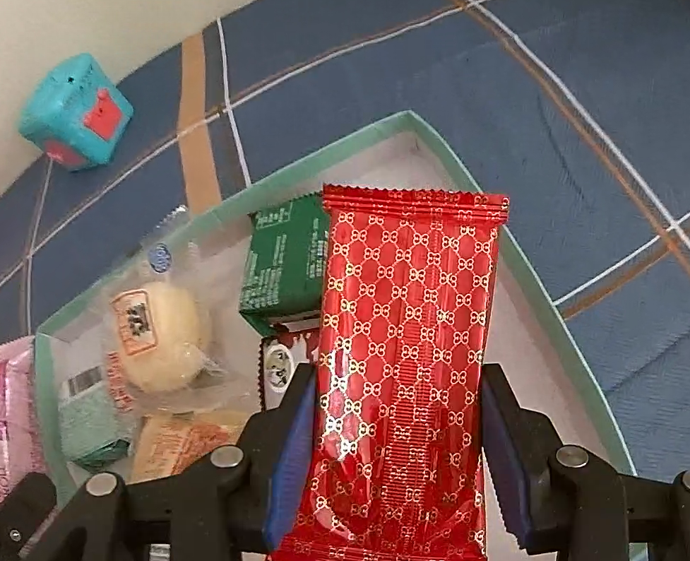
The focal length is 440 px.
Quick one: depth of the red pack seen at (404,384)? Roughly 11.3 cm.
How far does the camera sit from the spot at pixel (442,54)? Roughly 25.7 cm.
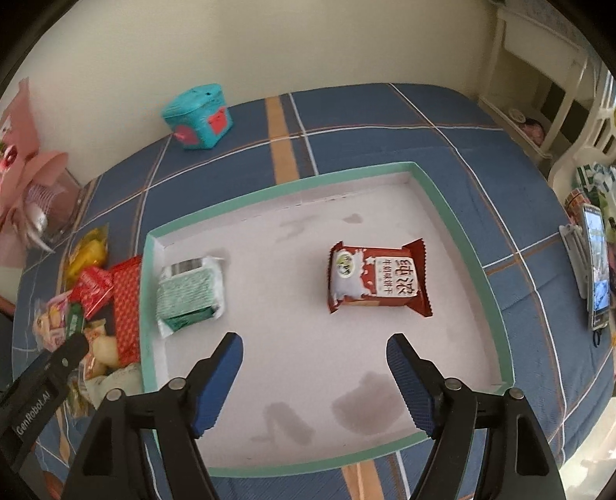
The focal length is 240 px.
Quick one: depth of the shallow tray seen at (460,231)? Roughly 18.0 cm.
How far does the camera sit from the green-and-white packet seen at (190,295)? Roughly 17.8 cm.
